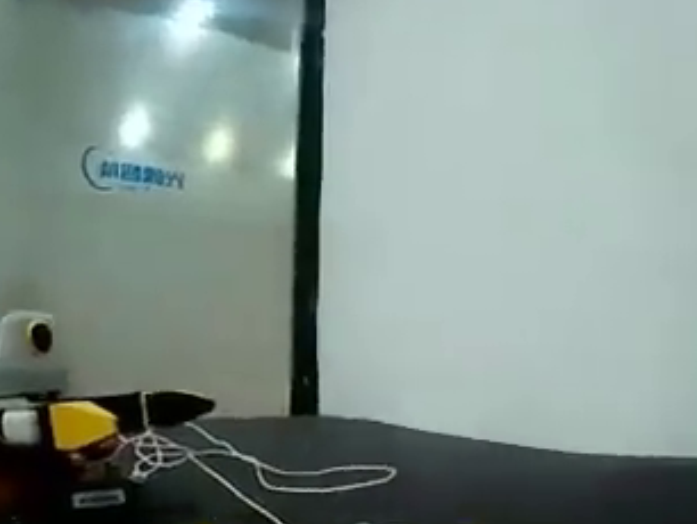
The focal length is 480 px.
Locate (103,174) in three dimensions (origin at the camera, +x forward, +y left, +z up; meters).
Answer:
(0.962, 0.539, 0.207)

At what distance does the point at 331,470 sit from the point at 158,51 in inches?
41.97

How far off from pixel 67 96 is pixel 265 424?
2.818 ft

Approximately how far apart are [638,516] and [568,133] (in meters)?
0.550

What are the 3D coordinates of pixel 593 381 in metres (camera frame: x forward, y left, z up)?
(0.583, -0.336, -0.155)

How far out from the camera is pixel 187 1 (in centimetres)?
114.3

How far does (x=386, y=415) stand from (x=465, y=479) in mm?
479

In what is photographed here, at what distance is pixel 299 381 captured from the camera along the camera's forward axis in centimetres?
116.2

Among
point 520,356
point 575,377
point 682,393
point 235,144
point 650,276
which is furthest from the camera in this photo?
point 235,144

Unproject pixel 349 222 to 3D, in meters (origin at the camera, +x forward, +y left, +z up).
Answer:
(1.110, -0.003, 0.092)

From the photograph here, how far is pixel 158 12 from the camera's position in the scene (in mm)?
1089

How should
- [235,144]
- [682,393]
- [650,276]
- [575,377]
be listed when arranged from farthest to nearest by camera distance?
[235,144], [575,377], [650,276], [682,393]

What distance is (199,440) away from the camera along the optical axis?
66.8 cm

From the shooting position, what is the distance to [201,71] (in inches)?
44.69

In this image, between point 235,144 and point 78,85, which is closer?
point 78,85

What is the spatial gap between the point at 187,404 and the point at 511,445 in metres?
0.531

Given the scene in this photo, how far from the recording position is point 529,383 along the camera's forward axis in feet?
2.202

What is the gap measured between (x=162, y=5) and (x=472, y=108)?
87.0 cm

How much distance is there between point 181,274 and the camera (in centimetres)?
104.3

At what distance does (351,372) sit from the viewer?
3.413 ft

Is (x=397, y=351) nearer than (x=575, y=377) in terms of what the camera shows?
No

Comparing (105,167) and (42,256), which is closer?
(42,256)

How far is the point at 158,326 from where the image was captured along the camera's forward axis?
997mm
